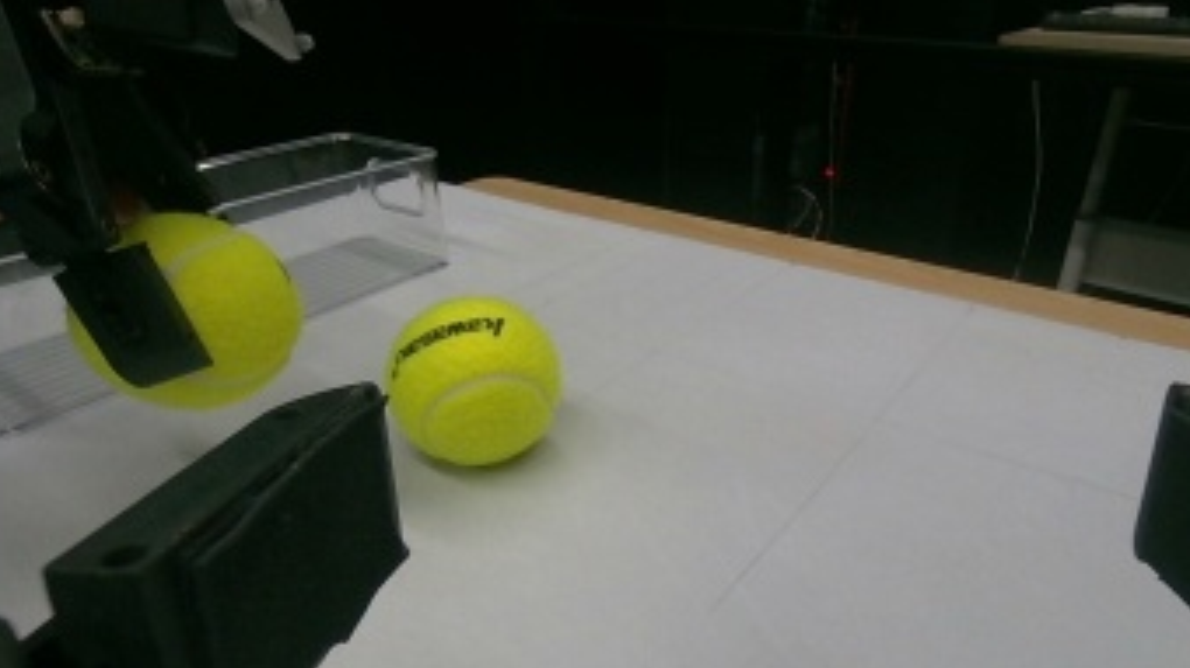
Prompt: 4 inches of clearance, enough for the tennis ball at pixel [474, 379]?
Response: Yes.

